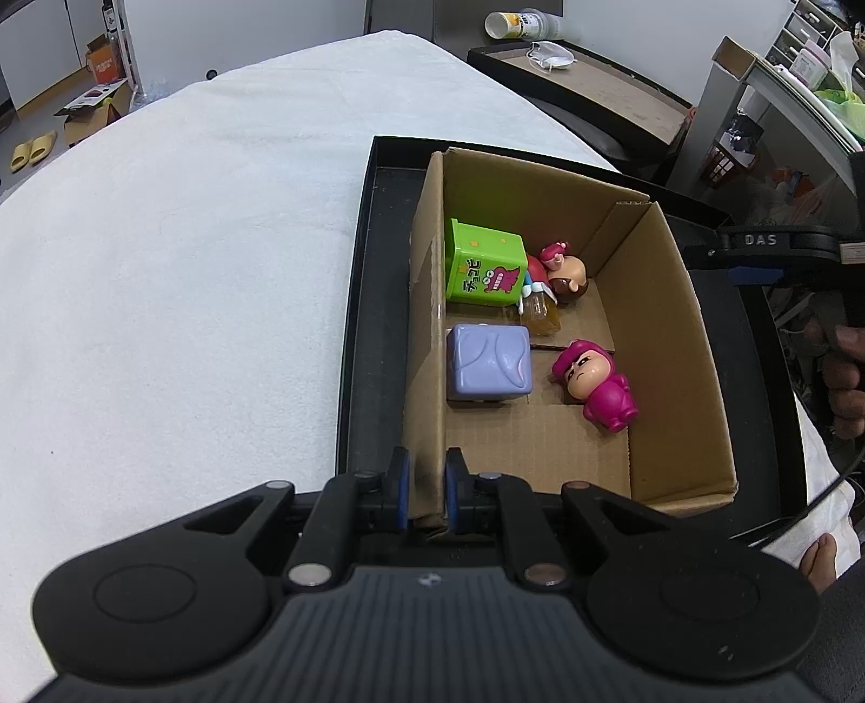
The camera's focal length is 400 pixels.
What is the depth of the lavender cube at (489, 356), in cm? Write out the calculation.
Real span ≈ 4.2 cm
Endpoints: (489, 324), (489, 402)
Apparent span = 402 - 324 = 78 px
Distance = focal length * real span / apparent span = 400 * 4.2 / 78 = 21.5 cm
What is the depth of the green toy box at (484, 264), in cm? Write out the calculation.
Real span ≈ 5.0 cm
Endpoints: (480, 305), (489, 228)
Apparent span = sqrt((489 - 480)^2 + (305 - 228)^2) = 78 px
Distance = focal length * real span / apparent span = 400 * 5.0 / 78 = 25.6 cm
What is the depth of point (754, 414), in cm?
29.3
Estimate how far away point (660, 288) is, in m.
0.22
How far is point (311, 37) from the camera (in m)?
1.14
